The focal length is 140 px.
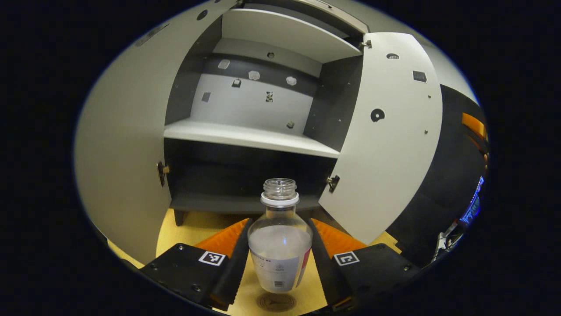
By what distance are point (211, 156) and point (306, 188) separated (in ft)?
1.239

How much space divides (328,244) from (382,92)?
1.244 feet

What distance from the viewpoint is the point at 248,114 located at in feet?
1.654

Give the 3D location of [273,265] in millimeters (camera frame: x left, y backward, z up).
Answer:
(6, -86, -100)

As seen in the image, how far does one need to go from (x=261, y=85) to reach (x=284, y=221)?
53.0cm

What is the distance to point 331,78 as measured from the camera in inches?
17.45

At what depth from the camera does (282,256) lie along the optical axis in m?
0.086

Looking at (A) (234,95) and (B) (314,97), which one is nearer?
(A) (234,95)

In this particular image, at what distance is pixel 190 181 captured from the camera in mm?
342

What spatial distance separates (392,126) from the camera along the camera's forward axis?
23.0 cm

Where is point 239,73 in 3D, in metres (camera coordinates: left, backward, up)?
(0.157, -0.416, 0.371)

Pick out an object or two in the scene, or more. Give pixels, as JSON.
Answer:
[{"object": "round brown coaster", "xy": [275, 302]}]

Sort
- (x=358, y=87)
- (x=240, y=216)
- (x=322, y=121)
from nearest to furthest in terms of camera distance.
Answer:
(x=358, y=87), (x=240, y=216), (x=322, y=121)

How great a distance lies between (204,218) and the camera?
0.362 m

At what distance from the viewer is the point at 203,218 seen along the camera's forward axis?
1.190 ft

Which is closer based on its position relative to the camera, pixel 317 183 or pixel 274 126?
pixel 317 183

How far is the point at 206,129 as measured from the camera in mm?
292

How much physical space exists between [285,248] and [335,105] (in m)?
0.474
